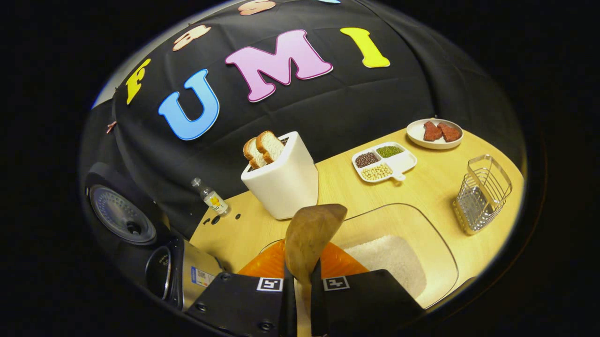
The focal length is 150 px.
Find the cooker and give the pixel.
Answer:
(187, 274)

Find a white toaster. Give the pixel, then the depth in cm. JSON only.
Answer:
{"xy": [281, 182], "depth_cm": 29.3}

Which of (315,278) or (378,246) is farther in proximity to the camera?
(378,246)

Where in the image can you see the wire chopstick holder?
(483, 194)

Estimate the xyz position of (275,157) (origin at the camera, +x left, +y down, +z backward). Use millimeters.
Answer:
(52, -35, -310)

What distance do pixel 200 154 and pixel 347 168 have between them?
610mm

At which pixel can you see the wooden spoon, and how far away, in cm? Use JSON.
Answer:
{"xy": [309, 234], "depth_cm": 9.2}

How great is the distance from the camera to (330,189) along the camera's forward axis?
39.6cm

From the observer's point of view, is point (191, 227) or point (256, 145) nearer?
point (256, 145)

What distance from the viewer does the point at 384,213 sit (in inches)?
10.00

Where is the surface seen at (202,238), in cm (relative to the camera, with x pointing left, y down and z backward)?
(40.5, 31.1, -46.5)

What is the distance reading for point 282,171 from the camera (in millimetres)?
282

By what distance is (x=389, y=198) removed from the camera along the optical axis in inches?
10.85

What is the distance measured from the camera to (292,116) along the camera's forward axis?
0.528 metres

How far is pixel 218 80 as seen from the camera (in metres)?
0.421

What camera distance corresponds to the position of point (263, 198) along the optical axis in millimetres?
326

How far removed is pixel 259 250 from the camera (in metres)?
0.319

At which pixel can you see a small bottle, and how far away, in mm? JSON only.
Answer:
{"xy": [211, 196], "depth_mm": 476}

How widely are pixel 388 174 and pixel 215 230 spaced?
0.618m

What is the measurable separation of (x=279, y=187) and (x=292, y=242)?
21.3cm

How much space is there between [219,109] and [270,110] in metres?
0.213

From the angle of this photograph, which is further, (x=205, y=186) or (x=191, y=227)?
(x=191, y=227)
